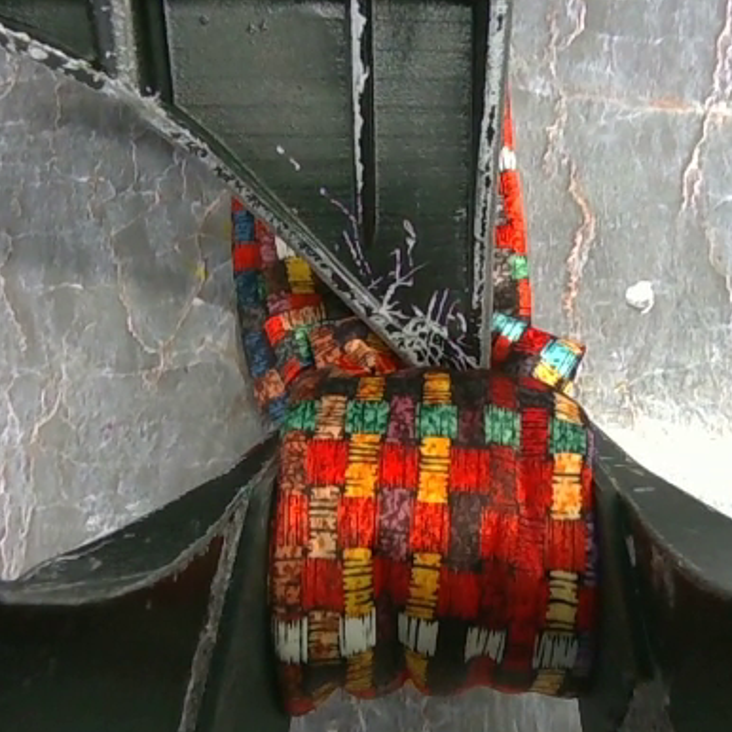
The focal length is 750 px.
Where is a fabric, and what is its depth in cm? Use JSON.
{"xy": [433, 558], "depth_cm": 10.4}
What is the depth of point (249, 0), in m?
0.120
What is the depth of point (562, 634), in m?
0.103
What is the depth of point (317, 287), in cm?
16.1
